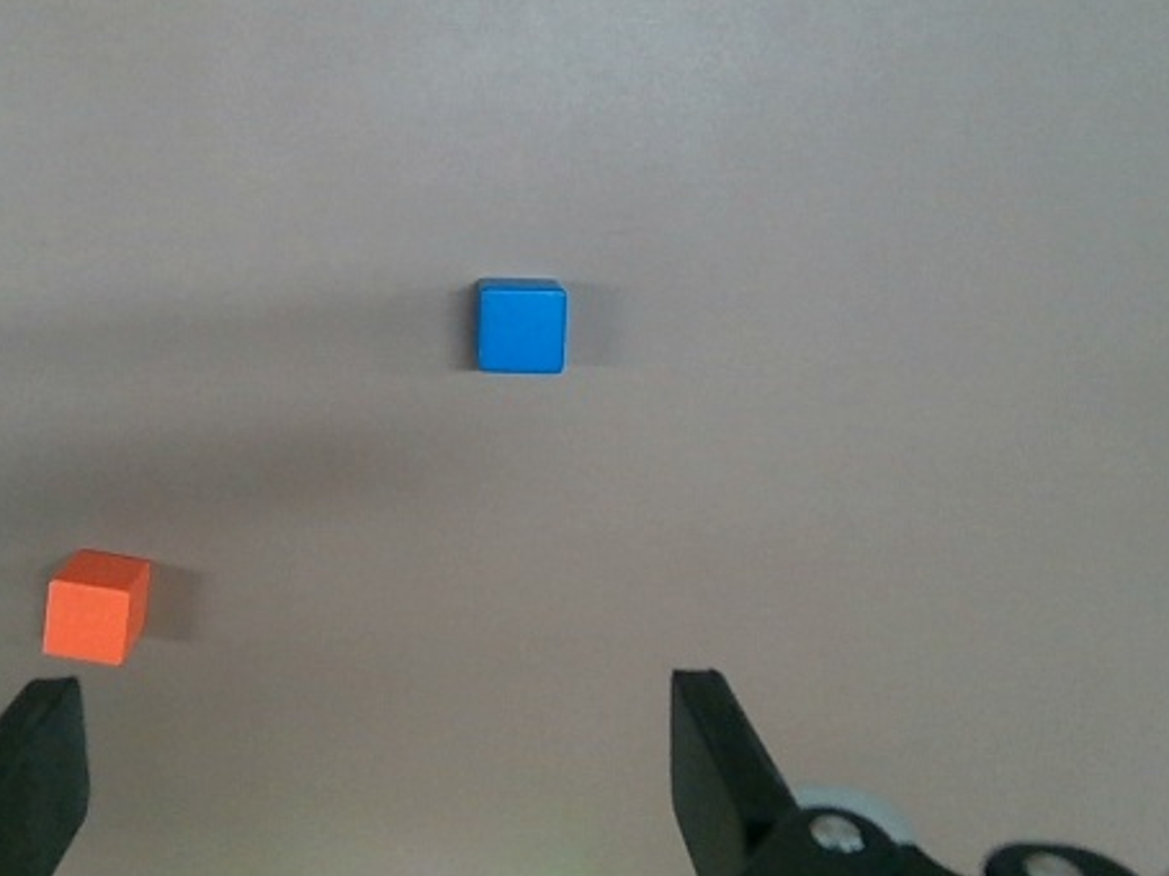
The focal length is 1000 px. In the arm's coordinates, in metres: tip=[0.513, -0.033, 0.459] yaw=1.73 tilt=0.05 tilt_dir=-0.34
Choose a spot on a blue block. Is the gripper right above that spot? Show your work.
Blue block: at (521, 310)
Going straight down, the gripper lands at: (438, 302)
Error right in the picture ≈ 0.049 m
Error up in the picture ≈ 0.001 m
Picture right, in the arm's axes = (cos(yaw), sin(yaw)) = (cos(1.73), sin(1.73)) = (-0.159, 0.987)
Picture up, in the arm's axes = (-sin(yaw), cos(yaw)) = (-0.987, -0.159)
Move = error right × picture right + error up × picture up = 0.049 × (-0.159, 0.987) + 0.001 × (-0.987, -0.159) = (-0.009, 0.048) m
New position = tip + move = (0.513, -0.033) + (-0.009, 0.048) = (0.504, 0.015) m
Length of the move = √((-0.009)² + 0.048²) = 0.049 m
Lined up (within 0.02 m)? 0.049 ≥ 0.02, so no
